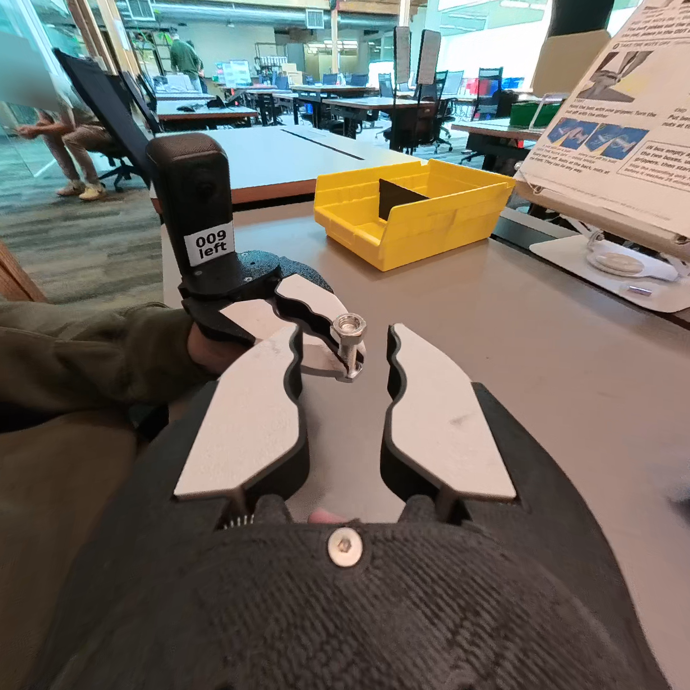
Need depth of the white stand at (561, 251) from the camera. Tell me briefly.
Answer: 511 millimeters.
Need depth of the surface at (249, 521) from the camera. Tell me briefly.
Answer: 67 millimeters.
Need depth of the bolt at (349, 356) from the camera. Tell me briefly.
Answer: 160 millimeters.
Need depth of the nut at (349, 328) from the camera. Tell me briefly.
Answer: 154 millimeters.
